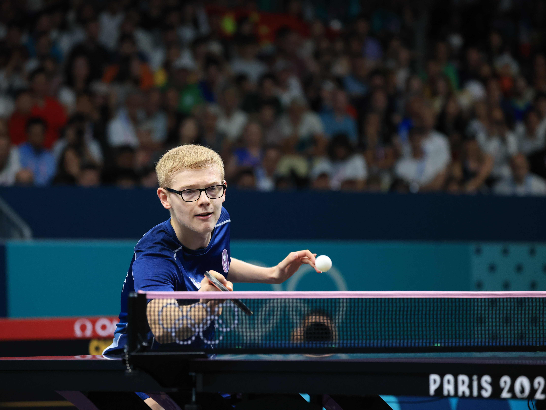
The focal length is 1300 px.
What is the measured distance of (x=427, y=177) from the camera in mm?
16836

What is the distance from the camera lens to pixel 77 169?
1398cm

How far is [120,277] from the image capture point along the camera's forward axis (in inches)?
488

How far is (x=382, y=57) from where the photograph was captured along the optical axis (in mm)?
20616

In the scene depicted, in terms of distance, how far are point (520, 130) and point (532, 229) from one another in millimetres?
3890

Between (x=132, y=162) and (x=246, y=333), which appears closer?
(x=246, y=333)

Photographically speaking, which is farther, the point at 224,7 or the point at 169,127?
the point at 224,7

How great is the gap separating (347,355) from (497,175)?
13.1 m

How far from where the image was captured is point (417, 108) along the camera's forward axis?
702 inches

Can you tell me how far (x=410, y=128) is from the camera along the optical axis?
17.7m

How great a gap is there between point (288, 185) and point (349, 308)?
9884 millimetres

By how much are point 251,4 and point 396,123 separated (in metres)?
5.45

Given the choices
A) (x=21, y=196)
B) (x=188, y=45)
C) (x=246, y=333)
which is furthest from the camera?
(x=188, y=45)

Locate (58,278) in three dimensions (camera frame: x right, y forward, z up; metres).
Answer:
(-1.98, 12.02, -0.68)

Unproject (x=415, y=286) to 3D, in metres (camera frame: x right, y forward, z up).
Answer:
(1.53, 13.97, -0.87)

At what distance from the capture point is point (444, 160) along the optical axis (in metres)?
17.1

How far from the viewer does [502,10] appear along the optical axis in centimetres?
2314

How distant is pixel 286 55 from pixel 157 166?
13.4 metres

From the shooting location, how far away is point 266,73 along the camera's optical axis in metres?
17.7

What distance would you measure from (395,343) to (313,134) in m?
11.9

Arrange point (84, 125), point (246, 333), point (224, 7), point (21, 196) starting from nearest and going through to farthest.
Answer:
point (246, 333) → point (21, 196) → point (84, 125) → point (224, 7)

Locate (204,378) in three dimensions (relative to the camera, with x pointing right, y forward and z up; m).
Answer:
(-0.25, 4.74, -0.63)

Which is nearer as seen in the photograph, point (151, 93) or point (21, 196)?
point (21, 196)
